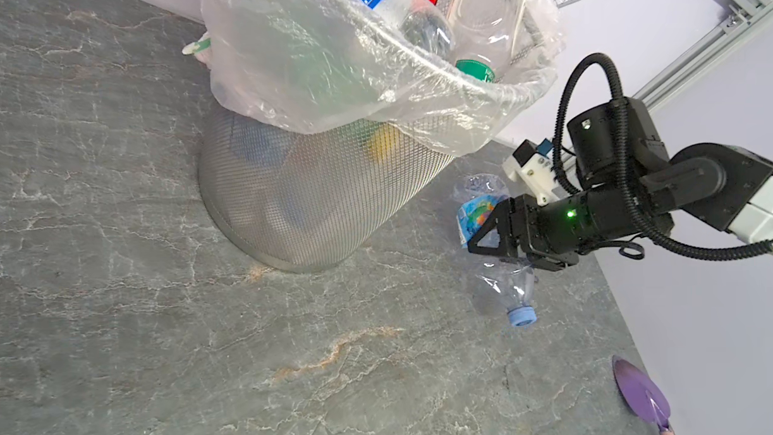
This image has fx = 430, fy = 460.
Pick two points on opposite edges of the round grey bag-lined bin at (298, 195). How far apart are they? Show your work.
Real size: about 21.2 cm
Edge pixels: (199, 186), (406, 201)
Size in the image = sqrt((406 - 199)^2 + (201 - 186)^2) = 208 px
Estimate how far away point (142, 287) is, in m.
0.383
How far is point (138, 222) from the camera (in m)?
0.411
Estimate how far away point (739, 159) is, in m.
0.333
